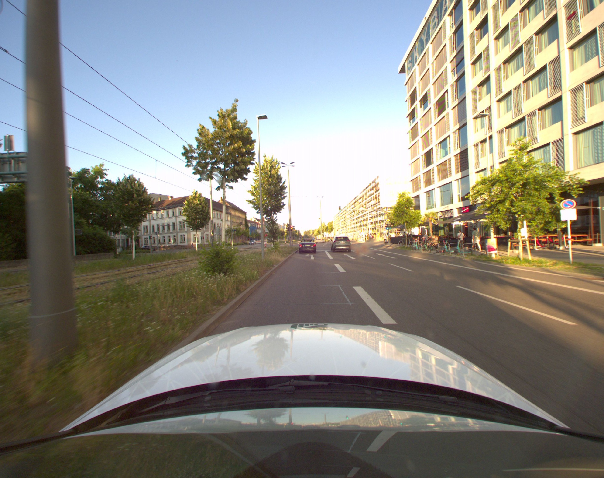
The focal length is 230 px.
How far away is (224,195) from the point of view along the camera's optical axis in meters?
7.64

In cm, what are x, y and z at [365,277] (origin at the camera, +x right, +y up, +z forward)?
(223, -149, 856)

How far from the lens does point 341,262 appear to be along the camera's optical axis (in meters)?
13.9

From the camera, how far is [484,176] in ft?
41.9

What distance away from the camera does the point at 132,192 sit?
57.1 ft

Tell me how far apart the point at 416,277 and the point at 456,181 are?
28.2 m

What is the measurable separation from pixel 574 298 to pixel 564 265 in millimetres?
6516

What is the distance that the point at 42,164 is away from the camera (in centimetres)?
257

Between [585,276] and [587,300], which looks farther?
[585,276]

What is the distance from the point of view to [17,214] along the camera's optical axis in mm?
19973

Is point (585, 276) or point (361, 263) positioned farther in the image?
point (361, 263)

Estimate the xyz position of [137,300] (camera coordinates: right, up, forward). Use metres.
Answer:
(-3.89, -1.44, 5.21)

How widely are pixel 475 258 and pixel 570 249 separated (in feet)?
20.9

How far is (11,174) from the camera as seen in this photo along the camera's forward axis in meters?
12.9

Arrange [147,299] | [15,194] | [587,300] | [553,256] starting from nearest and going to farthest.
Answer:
[147,299] < [587,300] < [553,256] < [15,194]

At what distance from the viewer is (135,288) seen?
549 cm

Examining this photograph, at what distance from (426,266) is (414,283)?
475 cm

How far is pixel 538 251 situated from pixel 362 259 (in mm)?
11111

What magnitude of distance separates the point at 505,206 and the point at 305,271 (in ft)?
36.8

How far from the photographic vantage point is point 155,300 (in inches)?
197

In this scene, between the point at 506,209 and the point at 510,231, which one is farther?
the point at 510,231

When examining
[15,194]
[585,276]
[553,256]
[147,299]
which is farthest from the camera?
[15,194]

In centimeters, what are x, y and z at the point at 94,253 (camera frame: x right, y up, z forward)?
(-2529, -181, 2699)
